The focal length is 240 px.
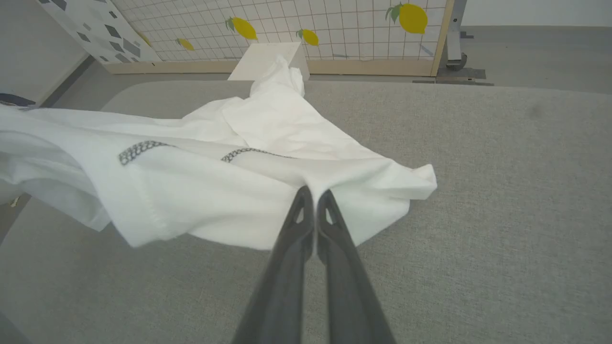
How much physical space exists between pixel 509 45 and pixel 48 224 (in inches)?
50.87

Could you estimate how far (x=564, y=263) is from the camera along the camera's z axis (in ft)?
0.609

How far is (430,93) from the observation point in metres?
0.319

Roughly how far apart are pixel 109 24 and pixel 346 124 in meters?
1.322

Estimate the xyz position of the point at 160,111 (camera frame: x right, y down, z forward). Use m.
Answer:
(-0.279, -0.115, 0.447)

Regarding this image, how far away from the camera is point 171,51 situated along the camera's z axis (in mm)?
1068

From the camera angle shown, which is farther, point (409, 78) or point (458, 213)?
point (409, 78)

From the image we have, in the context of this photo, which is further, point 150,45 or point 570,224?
point 150,45

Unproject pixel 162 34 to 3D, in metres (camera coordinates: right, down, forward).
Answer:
(-0.615, -0.590, 0.988)

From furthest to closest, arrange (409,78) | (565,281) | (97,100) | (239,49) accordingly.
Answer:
(97,100) > (239,49) > (409,78) > (565,281)

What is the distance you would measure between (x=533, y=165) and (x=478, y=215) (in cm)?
8.4

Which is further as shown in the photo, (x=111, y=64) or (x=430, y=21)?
(x=111, y=64)

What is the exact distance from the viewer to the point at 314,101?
1.163 ft

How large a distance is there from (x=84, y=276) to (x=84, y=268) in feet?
0.040

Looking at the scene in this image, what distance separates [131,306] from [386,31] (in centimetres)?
84.3

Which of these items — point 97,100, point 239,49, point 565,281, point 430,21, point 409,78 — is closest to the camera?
point 565,281

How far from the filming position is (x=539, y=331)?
171 mm

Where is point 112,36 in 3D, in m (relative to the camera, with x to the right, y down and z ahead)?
(-0.926, -0.649, 1.083)

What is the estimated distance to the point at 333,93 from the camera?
14.15 inches

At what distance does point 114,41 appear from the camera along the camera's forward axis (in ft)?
3.651

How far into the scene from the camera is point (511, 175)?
23.2 cm

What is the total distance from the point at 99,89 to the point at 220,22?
986mm

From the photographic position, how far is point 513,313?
180 millimetres
